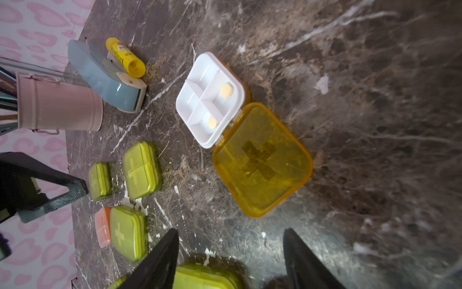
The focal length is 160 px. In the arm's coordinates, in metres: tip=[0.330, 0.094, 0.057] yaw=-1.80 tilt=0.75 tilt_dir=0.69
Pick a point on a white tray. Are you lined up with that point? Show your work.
White tray: pixel (210, 97)
Where the gripper would land if lowered straight down: (265, 209)
Offset right in the image ≈ -0.048 m
Offset up in the image ≈ 0.088 m
Image right, in the arm's axes = (cos(yaw), sin(yaw)) = (cos(-1.80), sin(-1.80)) = (-0.227, -0.974)
Image up, in the arm's axes = (-sin(yaw), cos(yaw)) = (0.974, -0.227)
Move = offset right × image right + offset up × image up = -0.048 × (-0.227, -0.974) + 0.088 × (0.974, -0.227) = (0.097, 0.027) m
Goal = tip + move = (0.330, 0.094) + (0.097, 0.027) = (0.427, 0.121) m
Length of the move = √(0.097² + 0.027²) = 0.101 m
Lined up (within 0.02 m)? 0.101 ≥ 0.02, so no
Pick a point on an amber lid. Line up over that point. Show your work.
Amber lid: pixel (262, 160)
Where the gripper would land if lowered straight down: (265, 209)
Offset right in the image ≈ -0.005 m
Offset up in the image ≈ 0.037 m
Image right, in the arm's axes = (cos(yaw), sin(yaw)) = (cos(-1.80), sin(-1.80)) = (-0.227, -0.974)
Image up, in the arm's axes = (-sin(yaw), cos(yaw)) = (0.974, -0.227)
Move = offset right × image right + offset up × image up = -0.005 × (-0.227, -0.974) + 0.037 × (0.974, -0.227) = (0.037, -0.004) m
Goal = tip + move = (0.330, 0.094) + (0.037, -0.004) = (0.367, 0.090) m
Length of the move = √(0.037² + (-0.004)²) = 0.037 m
Lined up already (within 0.02 m)? 0.037 ≥ 0.02, so no
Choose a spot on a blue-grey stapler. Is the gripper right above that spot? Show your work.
Blue-grey stapler: pixel (107, 80)
Where the gripper would land if lowered straight down: (265, 209)
Offset right in the image ≈ -0.200 m
Offset up in the image ≈ 0.123 m
Image right, in the arm's axes = (cos(yaw), sin(yaw)) = (cos(-1.80), sin(-1.80)) = (-0.227, -0.974)
Image up, in the arm's axes = (-sin(yaw), cos(yaw)) = (0.974, -0.227)
Move = offset right × image right + offset up × image up = -0.200 × (-0.227, -0.974) + 0.123 × (0.974, -0.227) = (0.165, 0.167) m
Goal = tip + move = (0.330, 0.094) + (0.165, 0.167) = (0.495, 0.261) m
Length of the move = √(0.165² + 0.167²) = 0.235 m
Lined up (within 0.02 m)? 0.235 ≥ 0.02, so no
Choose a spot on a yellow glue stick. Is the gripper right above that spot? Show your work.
Yellow glue stick: pixel (125, 56)
Where the gripper would land if lowered straight down: (265, 209)
Offset right in the image ≈ -0.209 m
Offset up in the image ≈ 0.164 m
Image right, in the arm's axes = (cos(yaw), sin(yaw)) = (cos(-1.80), sin(-1.80)) = (-0.227, -0.974)
Image up, in the arm's axes = (-sin(yaw), cos(yaw)) = (0.974, -0.227)
Move = offset right × image right + offset up × image up = -0.209 × (-0.227, -0.974) + 0.164 × (0.974, -0.227) = (0.207, 0.166) m
Goal = tip + move = (0.330, 0.094) + (0.207, 0.166) = (0.537, 0.260) m
Length of the move = √(0.207² + 0.166²) = 0.265 m
Lined up (within 0.02 m)? 0.265 ≥ 0.02, so no
